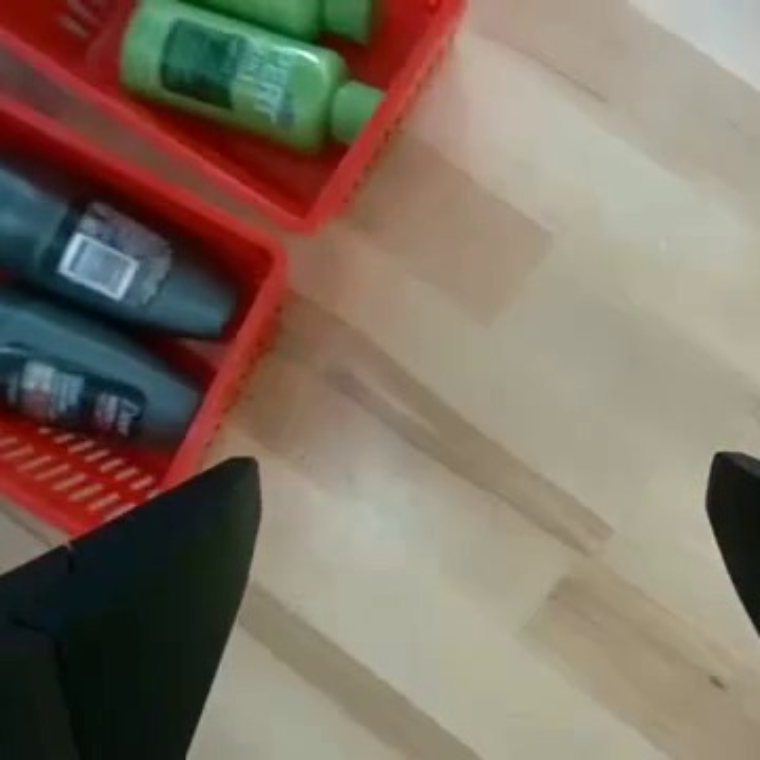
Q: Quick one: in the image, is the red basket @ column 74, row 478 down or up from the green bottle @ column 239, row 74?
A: down
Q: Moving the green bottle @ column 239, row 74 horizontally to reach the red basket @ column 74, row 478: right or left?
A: left
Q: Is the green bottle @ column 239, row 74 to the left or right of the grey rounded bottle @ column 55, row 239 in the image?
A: right
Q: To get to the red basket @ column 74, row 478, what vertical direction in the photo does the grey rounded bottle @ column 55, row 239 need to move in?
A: down
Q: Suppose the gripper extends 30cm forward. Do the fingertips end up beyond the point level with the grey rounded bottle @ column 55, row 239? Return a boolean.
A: True
